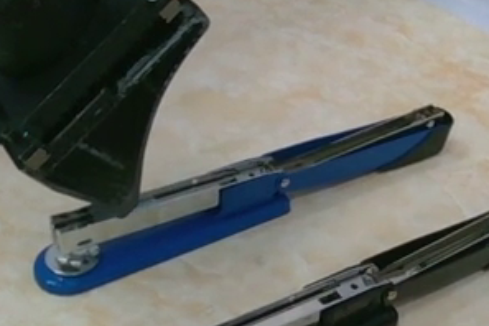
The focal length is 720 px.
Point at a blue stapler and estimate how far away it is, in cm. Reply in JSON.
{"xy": [211, 206], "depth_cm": 41.1}
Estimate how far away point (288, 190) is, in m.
0.437
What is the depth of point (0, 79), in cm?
28.5
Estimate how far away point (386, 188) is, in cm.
47.1
